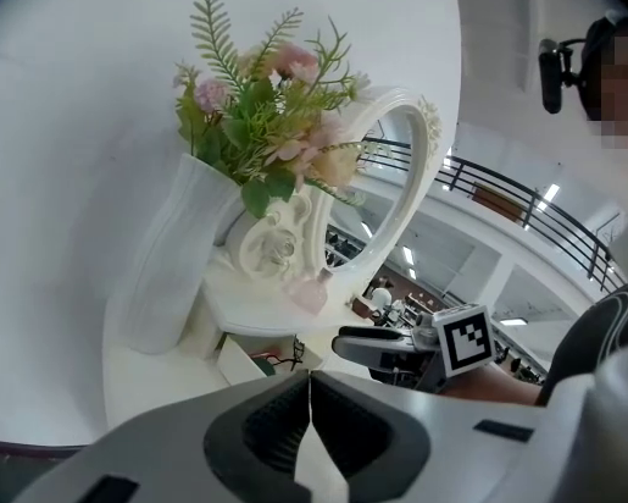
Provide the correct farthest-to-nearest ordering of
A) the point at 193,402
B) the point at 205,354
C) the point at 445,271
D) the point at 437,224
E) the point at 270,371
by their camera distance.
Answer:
1. the point at 445,271
2. the point at 437,224
3. the point at 270,371
4. the point at 205,354
5. the point at 193,402

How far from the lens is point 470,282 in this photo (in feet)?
10.57

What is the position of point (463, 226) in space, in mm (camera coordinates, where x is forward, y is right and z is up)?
(2250, 2130, 417)

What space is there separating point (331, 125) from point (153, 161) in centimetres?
22.1

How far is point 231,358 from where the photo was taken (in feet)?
0.68

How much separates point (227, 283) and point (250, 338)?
10.0 centimetres

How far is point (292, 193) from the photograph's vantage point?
0.490 ft

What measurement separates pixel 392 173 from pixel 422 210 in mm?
919

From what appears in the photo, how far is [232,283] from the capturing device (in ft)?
0.98

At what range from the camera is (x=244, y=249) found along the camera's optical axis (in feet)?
1.00

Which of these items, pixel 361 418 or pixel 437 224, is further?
pixel 437 224

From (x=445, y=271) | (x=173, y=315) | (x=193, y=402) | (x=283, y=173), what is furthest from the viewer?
(x=445, y=271)

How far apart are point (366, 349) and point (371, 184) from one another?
11.463ft

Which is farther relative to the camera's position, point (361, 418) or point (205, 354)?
point (205, 354)

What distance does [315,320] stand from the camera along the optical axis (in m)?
0.38

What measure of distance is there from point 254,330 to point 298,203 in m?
0.23

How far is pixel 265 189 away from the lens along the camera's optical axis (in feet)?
0.49

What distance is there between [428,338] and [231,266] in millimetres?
312

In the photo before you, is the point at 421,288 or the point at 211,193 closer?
the point at 211,193

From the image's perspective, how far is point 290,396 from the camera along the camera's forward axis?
0.07m

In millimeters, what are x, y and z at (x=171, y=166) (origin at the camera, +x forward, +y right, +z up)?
(195, -181, 116)

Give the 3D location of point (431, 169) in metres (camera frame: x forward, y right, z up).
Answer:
(0.672, 0.476, 0.349)

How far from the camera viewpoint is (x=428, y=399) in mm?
55
